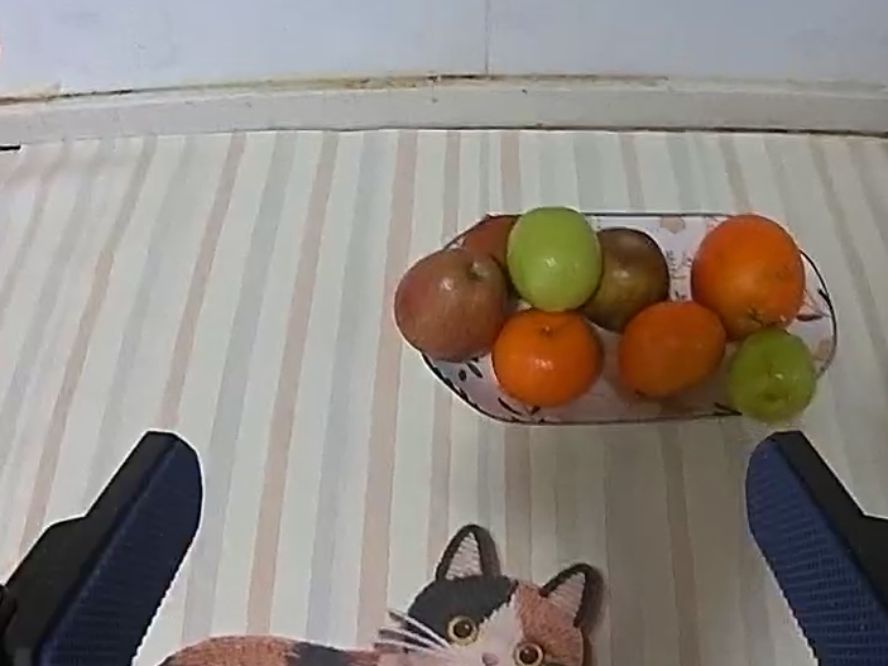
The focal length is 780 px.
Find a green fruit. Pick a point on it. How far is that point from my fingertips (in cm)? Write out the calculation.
Where the fingertips would meet: at (468, 424), depth ≈ 13.1 cm
Green fruit: at (551, 250), depth ≈ 43.8 cm
Ahead = object depth − fingertip depth = 43.8 − 13.1 = 30.7 cm
Right of the fingertips ≈ 4.7 cm
Down from the fingertips ≈ -1.9 cm
Total distance = √(ahead² + right² + down²) = √(30.7² + 4.7² + (-1.9)²) = 31.1 cm
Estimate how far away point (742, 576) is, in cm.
40.0
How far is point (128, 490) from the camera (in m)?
0.09
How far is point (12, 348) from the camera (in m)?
0.50
